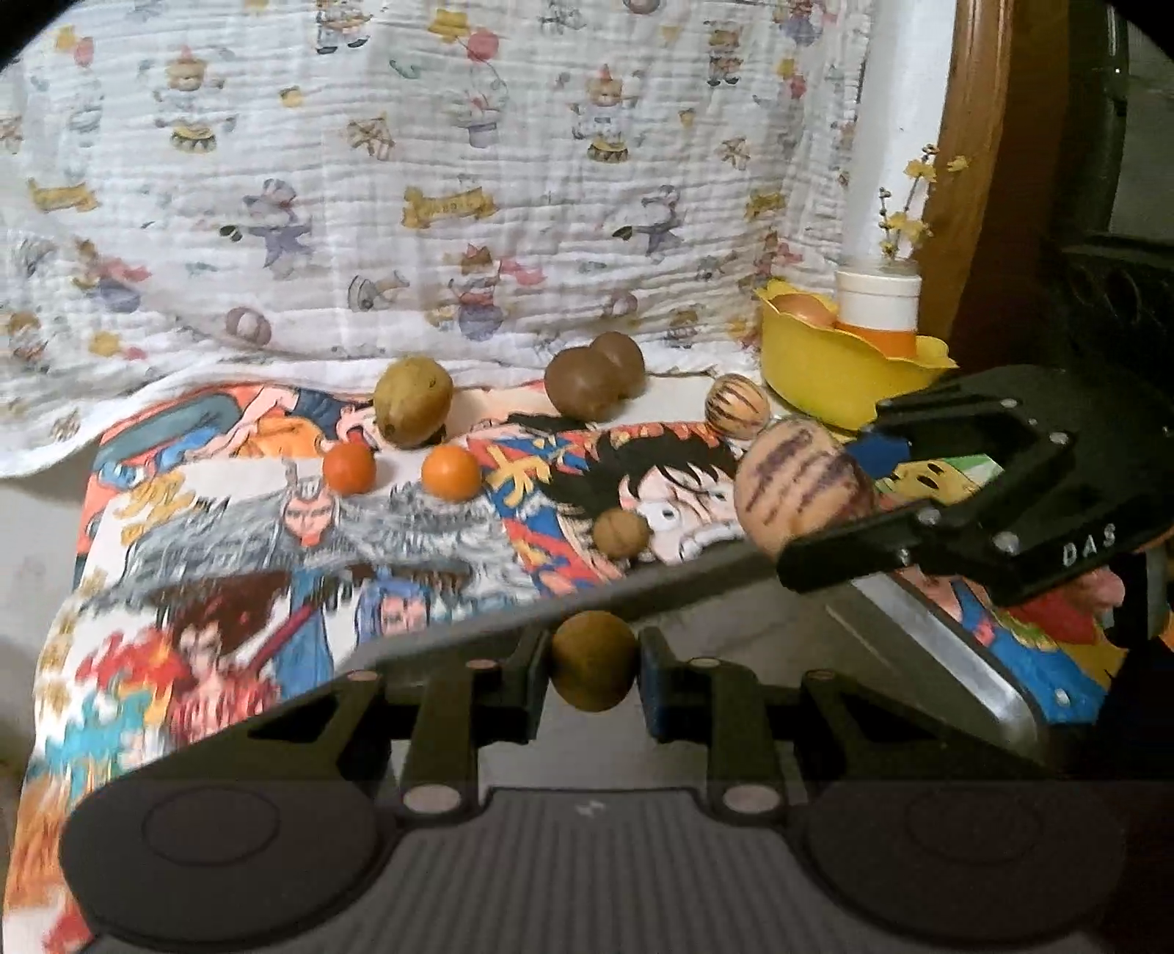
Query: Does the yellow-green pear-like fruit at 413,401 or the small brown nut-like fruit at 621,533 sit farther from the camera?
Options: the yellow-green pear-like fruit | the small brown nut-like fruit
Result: the yellow-green pear-like fruit
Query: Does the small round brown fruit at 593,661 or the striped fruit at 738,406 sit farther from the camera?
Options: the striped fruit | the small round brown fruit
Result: the striped fruit
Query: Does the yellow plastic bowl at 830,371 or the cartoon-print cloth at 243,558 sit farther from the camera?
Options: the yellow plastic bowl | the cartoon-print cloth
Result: the yellow plastic bowl
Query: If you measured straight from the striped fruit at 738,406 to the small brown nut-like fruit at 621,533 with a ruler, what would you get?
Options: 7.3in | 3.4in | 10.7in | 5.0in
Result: 7.3in
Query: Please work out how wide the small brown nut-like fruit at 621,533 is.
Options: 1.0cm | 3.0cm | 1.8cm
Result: 3.0cm
